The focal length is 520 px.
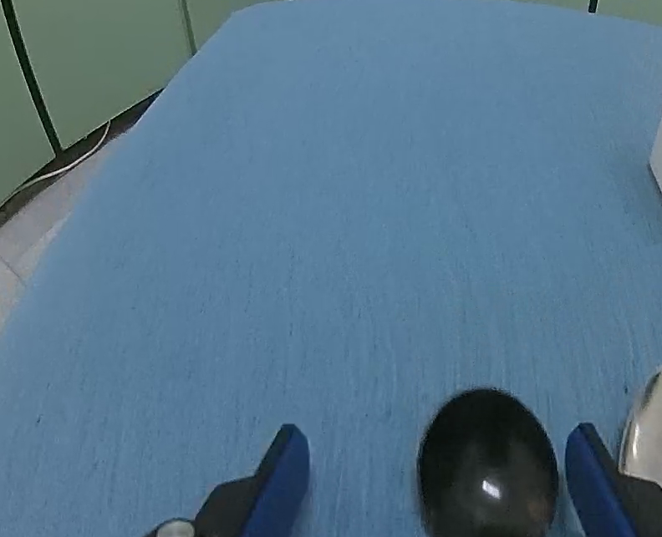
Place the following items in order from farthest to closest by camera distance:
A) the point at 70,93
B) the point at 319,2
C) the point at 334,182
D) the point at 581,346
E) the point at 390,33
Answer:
the point at 70,93 > the point at 319,2 > the point at 390,33 > the point at 334,182 > the point at 581,346

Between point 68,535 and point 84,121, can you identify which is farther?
point 84,121

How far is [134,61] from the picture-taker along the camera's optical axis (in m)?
1.27

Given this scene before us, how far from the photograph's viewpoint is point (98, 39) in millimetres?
1151

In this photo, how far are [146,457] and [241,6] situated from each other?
1634mm

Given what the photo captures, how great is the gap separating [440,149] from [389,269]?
0.08 m

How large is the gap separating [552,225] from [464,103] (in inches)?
3.98

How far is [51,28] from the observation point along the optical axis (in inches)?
40.57

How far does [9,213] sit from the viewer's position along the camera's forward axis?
1.17 meters

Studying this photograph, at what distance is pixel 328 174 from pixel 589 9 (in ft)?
5.56

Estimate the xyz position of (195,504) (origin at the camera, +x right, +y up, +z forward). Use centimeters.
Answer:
(-4.0, -6.4, 13.0)

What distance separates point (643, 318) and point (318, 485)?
4.76 inches

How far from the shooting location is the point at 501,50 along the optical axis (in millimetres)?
309

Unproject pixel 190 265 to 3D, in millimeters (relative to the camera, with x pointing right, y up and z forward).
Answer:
(-54, 2, 194)

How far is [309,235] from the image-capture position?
0.649 ft

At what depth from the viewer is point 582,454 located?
9.4cm

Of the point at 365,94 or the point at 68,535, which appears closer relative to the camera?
the point at 68,535

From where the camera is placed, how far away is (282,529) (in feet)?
0.32

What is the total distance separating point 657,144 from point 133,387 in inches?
9.41

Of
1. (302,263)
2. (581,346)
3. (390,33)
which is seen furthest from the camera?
(390,33)

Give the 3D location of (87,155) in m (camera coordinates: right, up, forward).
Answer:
(-0.687, 0.316, 1.297)

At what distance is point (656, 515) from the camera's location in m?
0.07

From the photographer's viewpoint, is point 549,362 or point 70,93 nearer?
point 549,362
